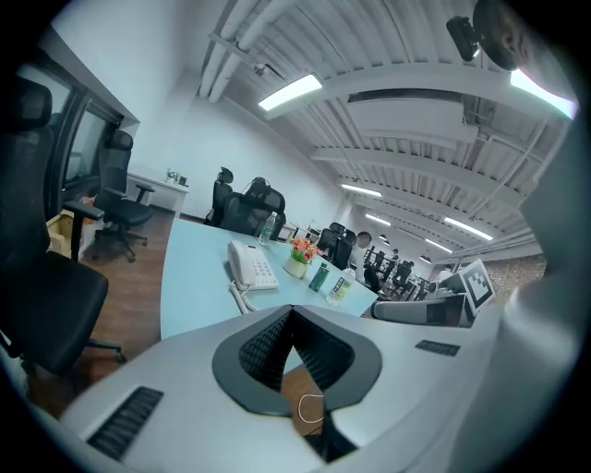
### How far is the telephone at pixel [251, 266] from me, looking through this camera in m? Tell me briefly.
0.49 m from the camera.

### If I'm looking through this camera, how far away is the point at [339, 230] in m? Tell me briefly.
About 2.76 m.

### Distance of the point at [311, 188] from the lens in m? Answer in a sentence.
It's about 4.37 m away.

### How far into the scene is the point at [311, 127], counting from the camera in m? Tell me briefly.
Estimated at 2.85 m.

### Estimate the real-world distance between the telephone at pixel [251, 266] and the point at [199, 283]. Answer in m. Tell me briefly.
Roughly 0.19 m in a straight line.

